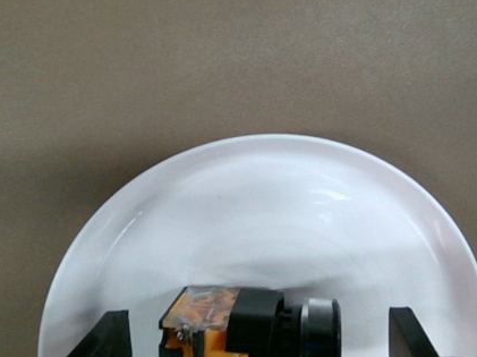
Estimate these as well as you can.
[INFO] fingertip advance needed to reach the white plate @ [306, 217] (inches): 1
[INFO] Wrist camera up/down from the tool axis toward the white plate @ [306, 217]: up
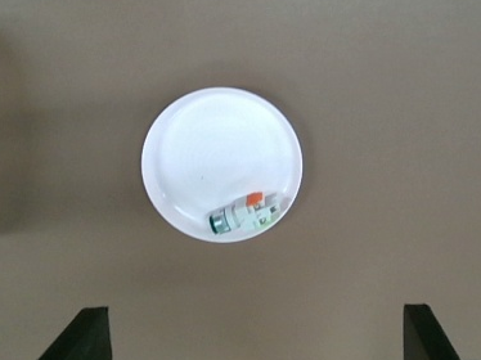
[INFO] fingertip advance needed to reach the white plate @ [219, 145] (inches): 17
